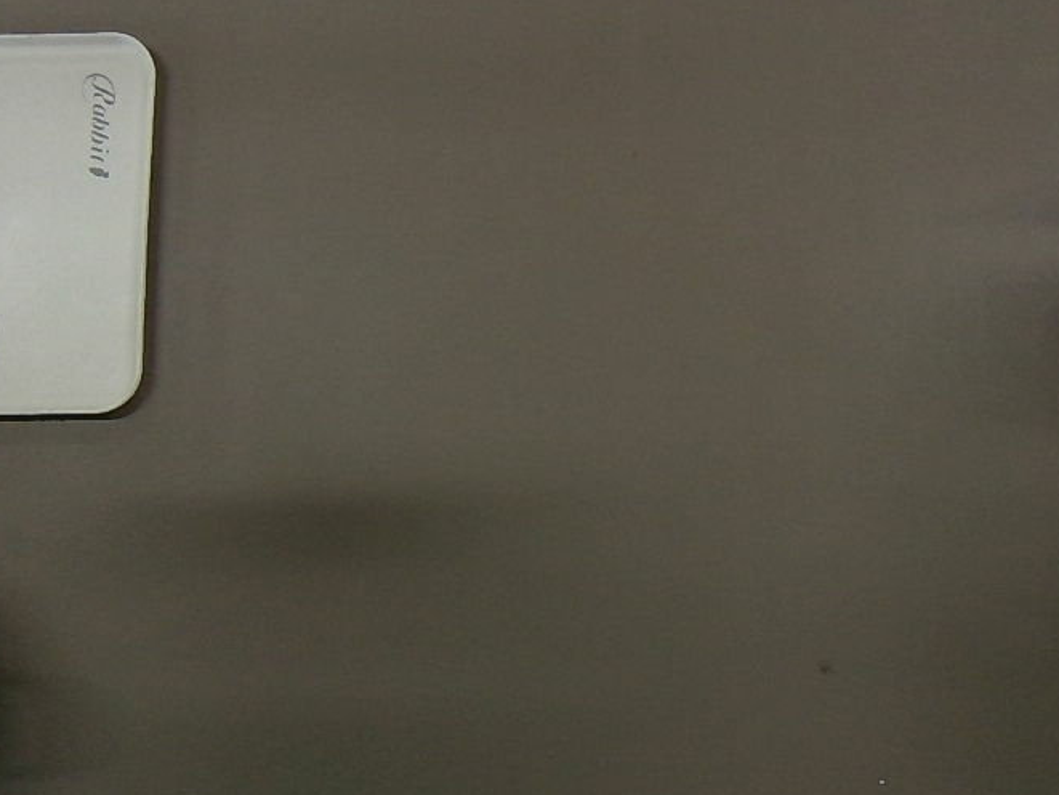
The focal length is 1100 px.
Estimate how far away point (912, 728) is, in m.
0.834
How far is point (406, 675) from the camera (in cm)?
83.9
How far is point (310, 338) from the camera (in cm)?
87.0
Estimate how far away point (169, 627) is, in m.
0.836
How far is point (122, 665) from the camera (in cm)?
82.9
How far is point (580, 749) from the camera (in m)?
0.830
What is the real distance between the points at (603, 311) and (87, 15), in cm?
48.2
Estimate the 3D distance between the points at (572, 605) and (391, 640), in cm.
14.1
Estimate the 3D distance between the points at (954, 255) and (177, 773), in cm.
71.5
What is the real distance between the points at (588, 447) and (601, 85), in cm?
29.3
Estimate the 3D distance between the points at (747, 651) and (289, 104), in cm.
56.6
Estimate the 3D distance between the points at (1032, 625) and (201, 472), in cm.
65.1
